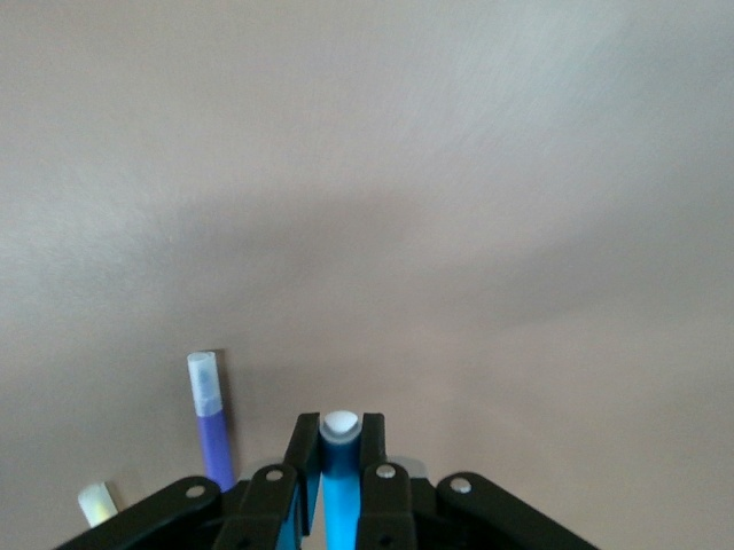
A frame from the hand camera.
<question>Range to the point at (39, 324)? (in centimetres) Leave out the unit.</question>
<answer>25.7</answer>
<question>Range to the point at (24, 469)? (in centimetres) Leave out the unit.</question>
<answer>28.1</answer>
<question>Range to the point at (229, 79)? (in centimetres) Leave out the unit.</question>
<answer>22.4</answer>
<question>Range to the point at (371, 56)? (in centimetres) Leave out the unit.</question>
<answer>22.0</answer>
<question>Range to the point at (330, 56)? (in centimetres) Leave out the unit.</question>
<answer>22.1</answer>
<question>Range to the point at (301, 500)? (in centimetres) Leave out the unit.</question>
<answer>12.5</answer>
